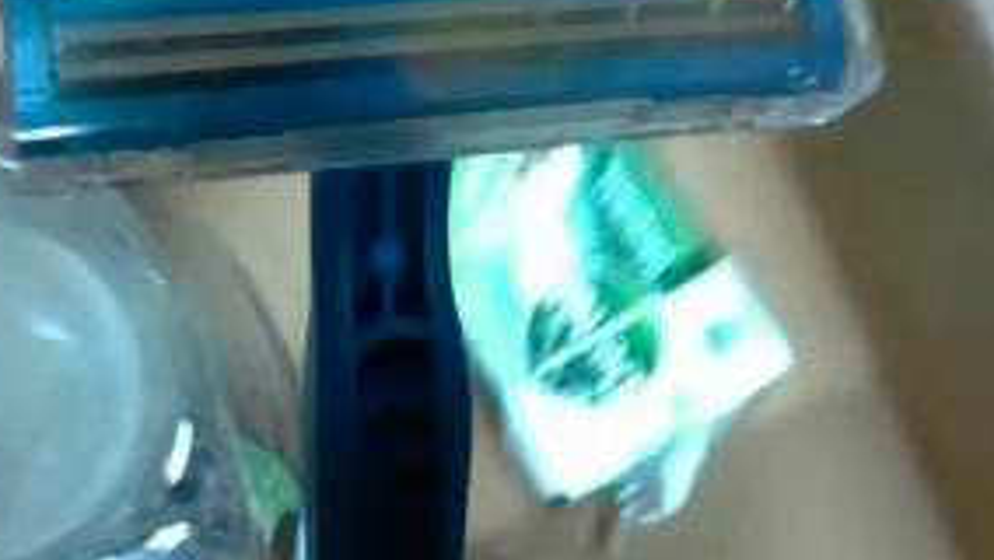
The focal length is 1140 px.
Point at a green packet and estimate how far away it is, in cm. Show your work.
Pixel: (624, 334)
Opposite edges: (493, 391), (702, 232)
Apparent size = √((702 - 493)² + (391 - 232)²) = 263 px
Physical size ≈ 5.1 cm
Distance from the camera = focal length · physical size / apparent size = 1140 · 5.1 / 263 = 22.1 cm
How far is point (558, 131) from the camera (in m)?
0.07
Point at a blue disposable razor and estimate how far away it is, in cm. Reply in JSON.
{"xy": [344, 47], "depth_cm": 6.7}
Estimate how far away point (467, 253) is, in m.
0.22
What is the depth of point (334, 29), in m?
0.07
